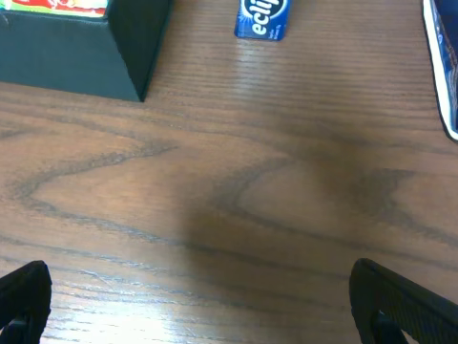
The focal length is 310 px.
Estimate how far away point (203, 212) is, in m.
0.199
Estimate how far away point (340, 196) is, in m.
0.197
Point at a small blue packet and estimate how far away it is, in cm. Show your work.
Pixel: (254, 24)
Endpoints: (238, 16), (286, 20)
Span in the image = sqrt((286 - 238)^2 + (20 - 16)^2) = 48 px
Real span: about 3.5 cm
Depth = focal length * real span / span in the image = 310 * 3.5 / 48 = 22.6 cm
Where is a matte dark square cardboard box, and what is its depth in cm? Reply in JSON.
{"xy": [74, 53], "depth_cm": 19.0}
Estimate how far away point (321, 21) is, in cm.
24.5
